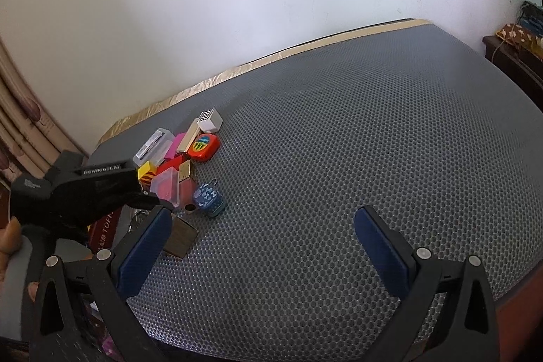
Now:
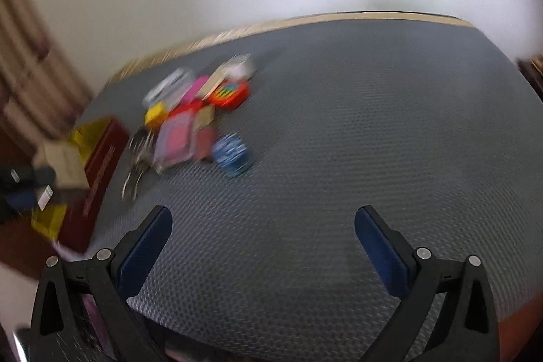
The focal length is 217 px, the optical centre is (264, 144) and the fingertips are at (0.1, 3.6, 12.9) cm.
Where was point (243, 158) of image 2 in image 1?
[218, 200]
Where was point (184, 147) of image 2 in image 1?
[171, 199]
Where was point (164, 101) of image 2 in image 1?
[151, 159]
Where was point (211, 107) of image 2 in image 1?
[190, 160]
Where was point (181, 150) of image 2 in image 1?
[168, 202]
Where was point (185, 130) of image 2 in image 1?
[170, 184]
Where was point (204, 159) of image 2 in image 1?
[189, 205]
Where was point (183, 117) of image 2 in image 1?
[167, 173]
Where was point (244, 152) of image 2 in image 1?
[218, 195]
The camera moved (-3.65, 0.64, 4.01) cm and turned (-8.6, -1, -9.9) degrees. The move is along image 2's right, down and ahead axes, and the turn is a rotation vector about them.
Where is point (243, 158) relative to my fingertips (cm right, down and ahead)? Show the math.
Match in image 1: (218, 200)
Lens distortion: too large to triangulate
Depth by eye ≈ 20.9 cm
Right of the camera = (x − centre x) × depth / focal length = (243 − 264) × 20.9 / 217 = -2.0 cm
Down from the camera = (y − centre y) × depth / focal length = (158 − 144) × 20.9 / 217 = 1.3 cm
Offset = (right, down, depth) − fingertips = (-2.0, 1.3, 20.9) − (0.1, 3.6, 12.9) = (-2.1, -2.3, 8.0) cm
Between the fingers? no
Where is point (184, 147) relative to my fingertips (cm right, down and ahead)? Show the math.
Match in image 1: (171, 199)
Lens distortion: too large to triangulate
Depth by eye ≈ 23.7 cm
Right of the camera ≈ -9.1 cm
Down from the camera ≈ 0.4 cm
Offset = (right, down, depth) − fingertips = (-9.1, 0.4, 23.7) − (0.1, 3.6, 12.9) = (-9.2, -3.2, 10.8) cm
Between the fingers? no
